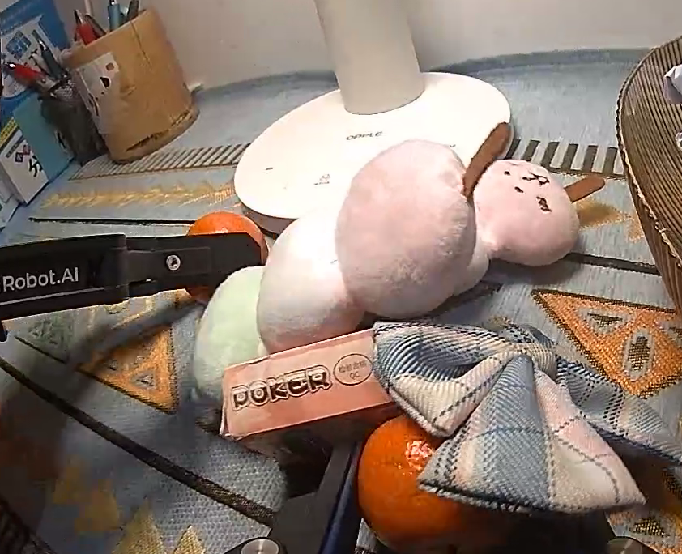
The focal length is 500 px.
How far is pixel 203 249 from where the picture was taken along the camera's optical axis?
0.569ft

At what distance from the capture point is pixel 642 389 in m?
0.132

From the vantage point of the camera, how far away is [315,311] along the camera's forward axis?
0.131 metres

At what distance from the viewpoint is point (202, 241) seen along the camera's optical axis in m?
0.174

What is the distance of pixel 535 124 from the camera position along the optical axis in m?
0.257

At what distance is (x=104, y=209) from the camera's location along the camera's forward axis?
1.222 ft

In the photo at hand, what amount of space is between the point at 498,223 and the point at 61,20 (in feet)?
1.870

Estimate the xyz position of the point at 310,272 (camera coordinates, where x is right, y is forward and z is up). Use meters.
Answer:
(-0.008, 0.133, 0.001)

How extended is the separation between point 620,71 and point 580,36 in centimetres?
3.4

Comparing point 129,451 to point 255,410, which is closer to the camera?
point 255,410

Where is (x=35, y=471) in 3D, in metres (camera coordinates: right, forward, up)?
(-0.152, 0.195, -0.086)

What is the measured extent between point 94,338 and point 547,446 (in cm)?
24.6

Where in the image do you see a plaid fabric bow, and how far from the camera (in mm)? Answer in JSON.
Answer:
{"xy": [510, 427], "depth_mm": 74}

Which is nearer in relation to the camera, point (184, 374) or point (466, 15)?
point (184, 374)

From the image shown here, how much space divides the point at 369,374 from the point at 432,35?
27.8cm

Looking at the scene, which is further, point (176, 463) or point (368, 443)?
point (176, 463)

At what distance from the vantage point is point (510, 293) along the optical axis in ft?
0.583

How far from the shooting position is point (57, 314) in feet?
0.934
